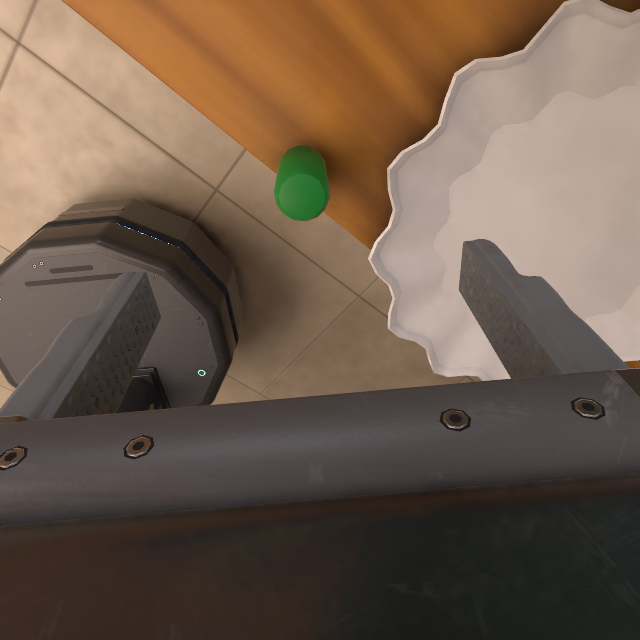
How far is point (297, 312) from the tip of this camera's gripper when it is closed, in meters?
1.070

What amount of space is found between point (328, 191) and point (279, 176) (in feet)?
0.093

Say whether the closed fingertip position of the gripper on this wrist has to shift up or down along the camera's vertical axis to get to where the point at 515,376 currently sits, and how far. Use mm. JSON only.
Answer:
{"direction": "down", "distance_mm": 30}

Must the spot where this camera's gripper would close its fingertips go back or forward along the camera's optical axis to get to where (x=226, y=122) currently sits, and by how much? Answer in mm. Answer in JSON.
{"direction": "forward", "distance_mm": 116}

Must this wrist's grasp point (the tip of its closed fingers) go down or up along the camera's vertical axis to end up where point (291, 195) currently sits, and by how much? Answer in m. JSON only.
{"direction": "up", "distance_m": 0.054}

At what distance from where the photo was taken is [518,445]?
0.066m

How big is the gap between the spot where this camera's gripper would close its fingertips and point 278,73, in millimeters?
167

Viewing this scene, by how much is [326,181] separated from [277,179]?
27 millimetres

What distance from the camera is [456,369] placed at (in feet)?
1.214

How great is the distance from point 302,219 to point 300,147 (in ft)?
0.185

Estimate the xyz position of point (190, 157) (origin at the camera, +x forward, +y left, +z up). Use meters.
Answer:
(0.999, 0.287, 0.360)

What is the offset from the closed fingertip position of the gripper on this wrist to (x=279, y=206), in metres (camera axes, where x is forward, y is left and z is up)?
(0.092, 0.018, 0.050)

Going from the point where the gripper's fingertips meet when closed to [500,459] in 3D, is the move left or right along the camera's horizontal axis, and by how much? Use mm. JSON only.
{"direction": "right", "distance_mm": 31}

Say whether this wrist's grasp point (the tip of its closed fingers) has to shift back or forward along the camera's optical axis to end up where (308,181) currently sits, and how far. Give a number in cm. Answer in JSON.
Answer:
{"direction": "forward", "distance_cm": 8.2}

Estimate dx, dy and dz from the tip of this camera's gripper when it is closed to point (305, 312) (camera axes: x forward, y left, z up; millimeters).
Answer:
(1069, 35, 6)

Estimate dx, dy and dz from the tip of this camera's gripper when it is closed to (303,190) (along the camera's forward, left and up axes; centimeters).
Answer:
(8.4, 0.4, 5.7)

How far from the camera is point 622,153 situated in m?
0.292

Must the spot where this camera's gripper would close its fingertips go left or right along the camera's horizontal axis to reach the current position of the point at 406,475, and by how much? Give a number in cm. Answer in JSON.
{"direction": "right", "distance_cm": 1.7}

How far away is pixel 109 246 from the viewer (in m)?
0.837

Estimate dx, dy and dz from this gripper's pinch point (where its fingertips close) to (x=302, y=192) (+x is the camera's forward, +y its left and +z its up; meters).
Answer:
(0.085, 0.005, 0.056)
